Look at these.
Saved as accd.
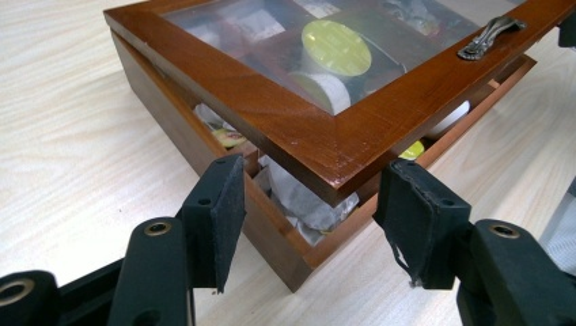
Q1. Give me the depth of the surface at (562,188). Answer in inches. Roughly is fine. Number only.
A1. 9

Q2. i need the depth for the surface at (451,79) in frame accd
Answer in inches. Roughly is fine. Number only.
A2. 5

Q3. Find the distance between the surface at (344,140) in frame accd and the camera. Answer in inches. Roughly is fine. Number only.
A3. 4

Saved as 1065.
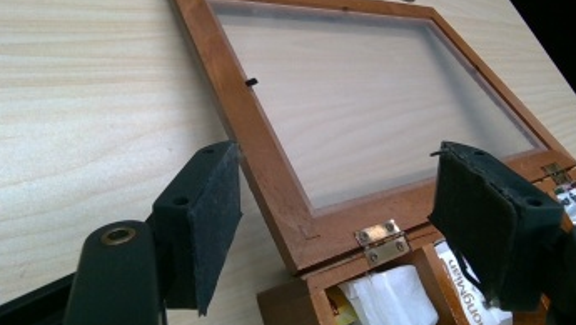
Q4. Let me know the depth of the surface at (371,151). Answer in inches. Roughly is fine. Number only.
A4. 10

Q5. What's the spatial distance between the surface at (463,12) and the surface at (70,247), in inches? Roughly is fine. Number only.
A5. 18

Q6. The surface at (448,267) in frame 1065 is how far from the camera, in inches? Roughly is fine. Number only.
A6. 7

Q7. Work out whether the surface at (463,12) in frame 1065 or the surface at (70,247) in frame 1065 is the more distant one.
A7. surface at (463,12) in frame 1065

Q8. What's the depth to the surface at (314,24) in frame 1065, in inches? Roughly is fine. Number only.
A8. 11

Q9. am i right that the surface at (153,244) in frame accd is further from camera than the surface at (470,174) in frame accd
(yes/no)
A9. No

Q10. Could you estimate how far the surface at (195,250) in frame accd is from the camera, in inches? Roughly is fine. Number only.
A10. 3

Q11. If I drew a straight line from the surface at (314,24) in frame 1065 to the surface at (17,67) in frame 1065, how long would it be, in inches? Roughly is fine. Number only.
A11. 8

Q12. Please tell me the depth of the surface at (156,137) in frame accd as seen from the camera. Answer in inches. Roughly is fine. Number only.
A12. 8

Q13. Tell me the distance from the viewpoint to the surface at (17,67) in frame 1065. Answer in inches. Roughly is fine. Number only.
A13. 7

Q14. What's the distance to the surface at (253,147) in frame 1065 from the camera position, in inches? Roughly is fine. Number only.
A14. 6

